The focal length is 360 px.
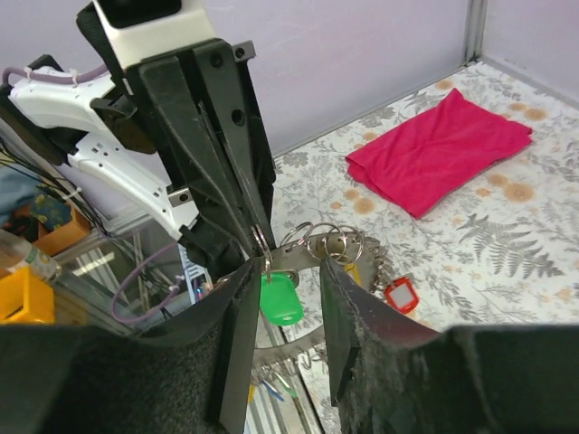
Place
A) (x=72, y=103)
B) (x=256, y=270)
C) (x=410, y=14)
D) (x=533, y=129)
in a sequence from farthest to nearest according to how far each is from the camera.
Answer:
1. (x=410, y=14)
2. (x=533, y=129)
3. (x=72, y=103)
4. (x=256, y=270)

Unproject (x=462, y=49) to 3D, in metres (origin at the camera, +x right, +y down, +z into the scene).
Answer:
(0.439, -0.444, 0.905)

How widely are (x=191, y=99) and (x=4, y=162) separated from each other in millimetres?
677

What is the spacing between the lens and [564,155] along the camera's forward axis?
2.079ft

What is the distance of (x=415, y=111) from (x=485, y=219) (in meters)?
0.333

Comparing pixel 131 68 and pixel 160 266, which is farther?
pixel 160 266

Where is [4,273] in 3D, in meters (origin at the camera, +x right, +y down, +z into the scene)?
(-0.605, 0.110, 0.733)

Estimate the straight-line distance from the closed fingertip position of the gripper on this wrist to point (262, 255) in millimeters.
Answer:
45

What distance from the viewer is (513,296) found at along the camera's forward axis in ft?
1.658

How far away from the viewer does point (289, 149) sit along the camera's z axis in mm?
849

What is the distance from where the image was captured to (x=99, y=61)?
0.623 m

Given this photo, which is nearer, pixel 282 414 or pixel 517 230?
pixel 282 414

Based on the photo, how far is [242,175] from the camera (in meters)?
0.196

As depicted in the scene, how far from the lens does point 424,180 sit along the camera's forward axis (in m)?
0.649

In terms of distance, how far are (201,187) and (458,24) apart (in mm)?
902

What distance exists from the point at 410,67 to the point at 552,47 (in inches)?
11.46

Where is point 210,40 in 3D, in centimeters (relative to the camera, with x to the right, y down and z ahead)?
(-4.7, -10.4, 20.2)

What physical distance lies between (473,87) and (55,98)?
0.820m

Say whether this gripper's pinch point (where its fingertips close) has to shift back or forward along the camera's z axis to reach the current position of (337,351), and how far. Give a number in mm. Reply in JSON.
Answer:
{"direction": "back", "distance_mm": 54}

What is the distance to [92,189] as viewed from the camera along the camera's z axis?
2.585ft

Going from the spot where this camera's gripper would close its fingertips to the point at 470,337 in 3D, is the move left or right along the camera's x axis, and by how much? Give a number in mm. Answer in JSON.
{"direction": "right", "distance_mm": 18}

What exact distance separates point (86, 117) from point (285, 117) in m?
0.535

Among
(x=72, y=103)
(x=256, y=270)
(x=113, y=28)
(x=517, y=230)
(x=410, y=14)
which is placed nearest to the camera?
(x=256, y=270)

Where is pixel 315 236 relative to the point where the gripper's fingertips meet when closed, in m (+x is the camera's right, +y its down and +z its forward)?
(0.014, -0.010, 0.053)

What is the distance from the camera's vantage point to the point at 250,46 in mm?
215

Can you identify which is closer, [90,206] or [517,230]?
[517,230]

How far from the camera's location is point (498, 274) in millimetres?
530
